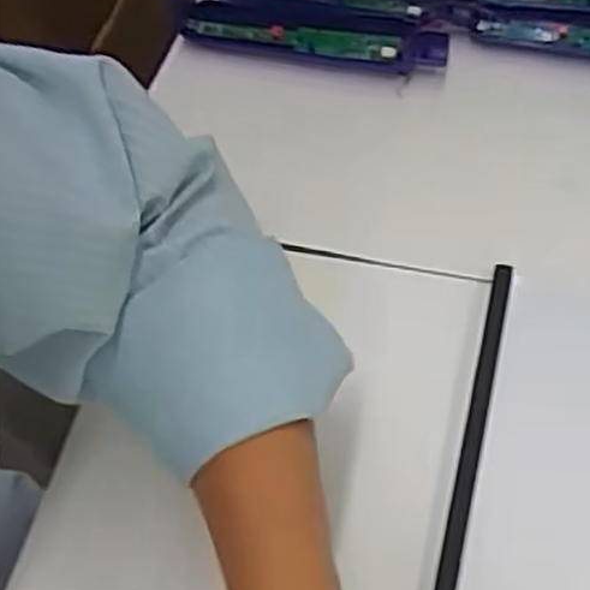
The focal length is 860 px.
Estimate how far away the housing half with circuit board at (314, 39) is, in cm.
55.6
